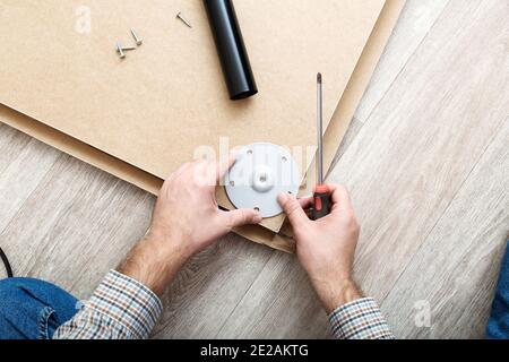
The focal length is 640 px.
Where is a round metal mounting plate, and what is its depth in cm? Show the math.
Position in the image: (261, 178)
Endpoints: (230, 200), (291, 156)
Size in the image = sqrt((291 - 230)**2 + (200 - 156)**2) = 75 px
True size ~ 10.5 cm
Distance from the camera = focal length * true size / size in the image = 640 * 10.5 / 75 = 89.6 cm
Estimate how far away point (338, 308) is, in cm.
85.1
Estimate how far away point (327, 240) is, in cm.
85.6
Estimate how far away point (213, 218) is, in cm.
86.9
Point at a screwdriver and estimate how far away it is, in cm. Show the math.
Position in the image: (320, 186)
Endpoints: (319, 74), (321, 217)
Size in the image = sqrt((321 - 319)**2 + (217 - 74)**2) = 143 px
True size ~ 19.5 cm
Distance from the camera = focal length * true size / size in the image = 640 * 19.5 / 143 = 87.3 cm
